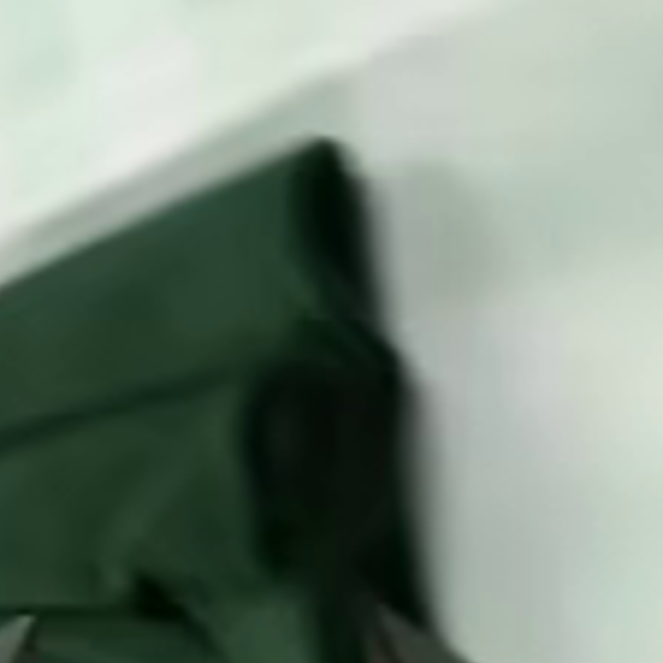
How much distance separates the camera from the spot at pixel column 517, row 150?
258 mm, roughly.
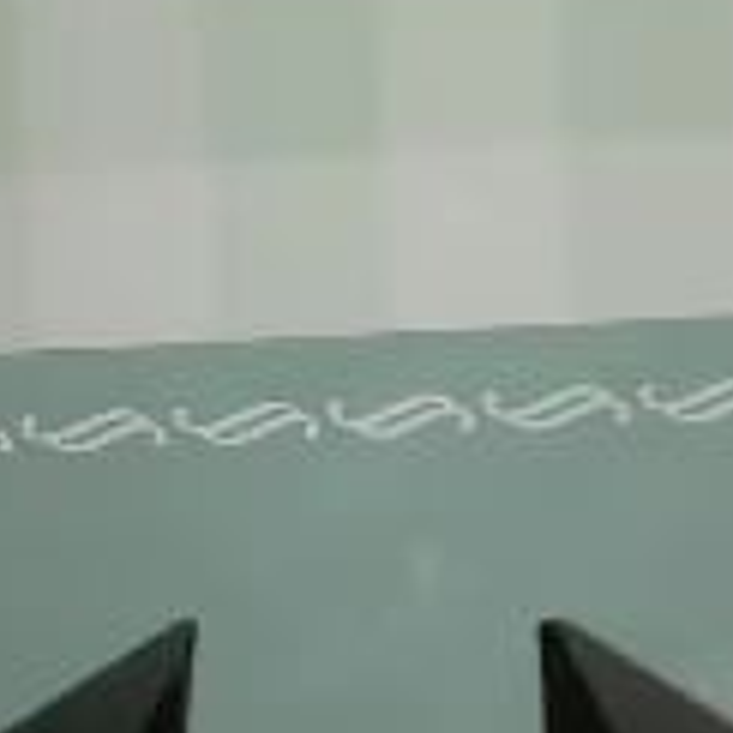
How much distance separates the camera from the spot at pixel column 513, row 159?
326 mm, roughly.
